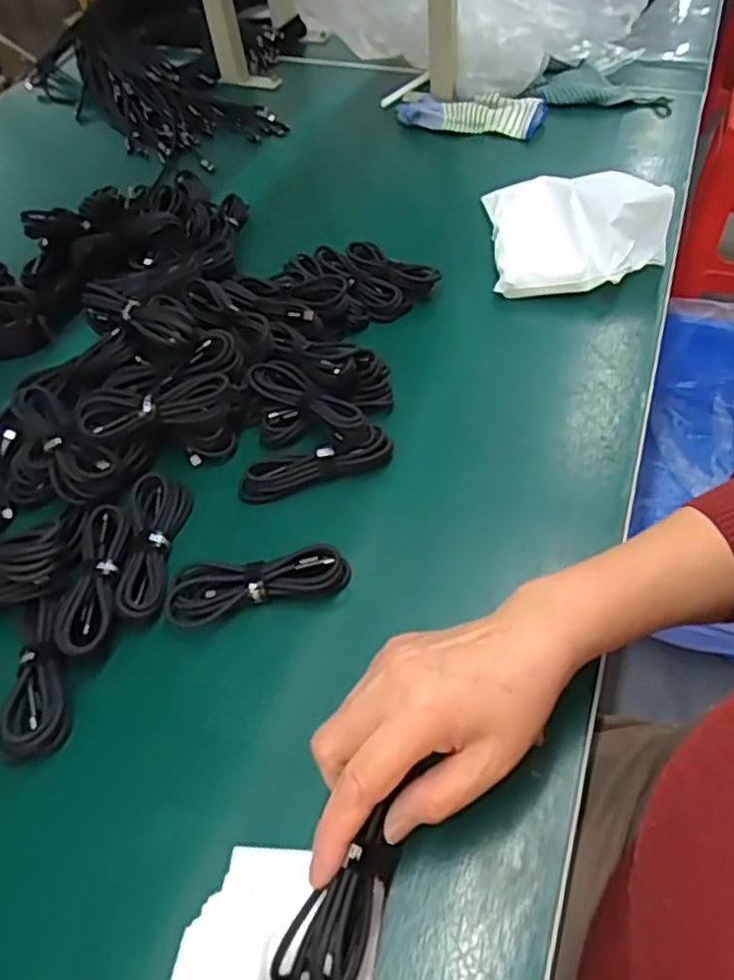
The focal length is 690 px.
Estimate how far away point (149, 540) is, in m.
0.462
